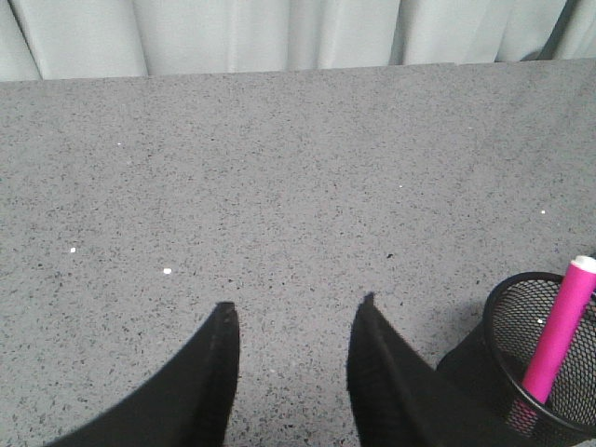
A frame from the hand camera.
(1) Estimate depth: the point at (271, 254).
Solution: 37.0 centimeters.
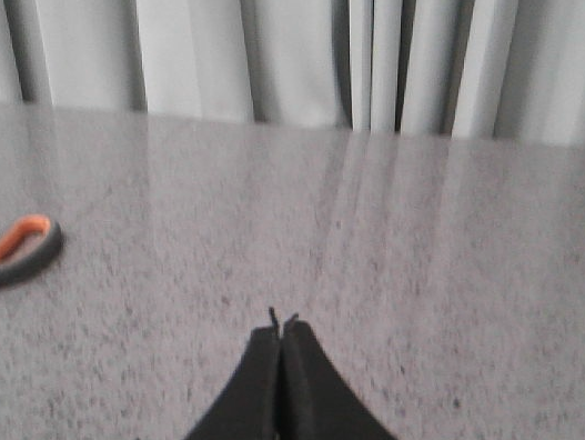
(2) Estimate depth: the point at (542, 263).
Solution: 35.0 centimeters.
